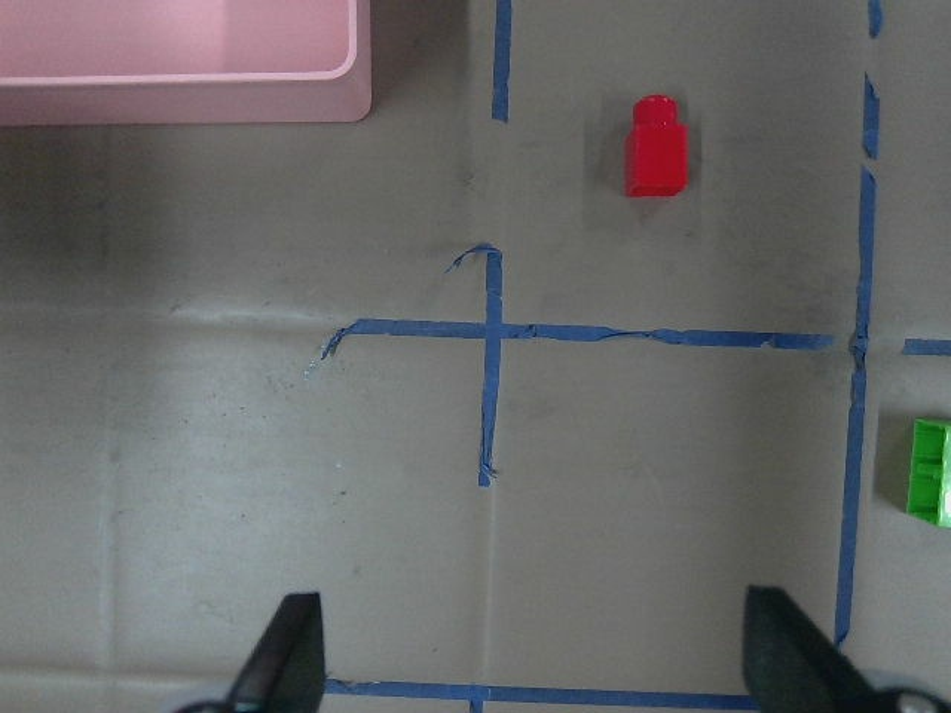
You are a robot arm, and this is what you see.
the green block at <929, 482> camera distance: 442 mm
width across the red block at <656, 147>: 36 mm
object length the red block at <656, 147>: 60 mm
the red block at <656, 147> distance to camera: 413 mm
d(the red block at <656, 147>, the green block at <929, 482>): 277 mm
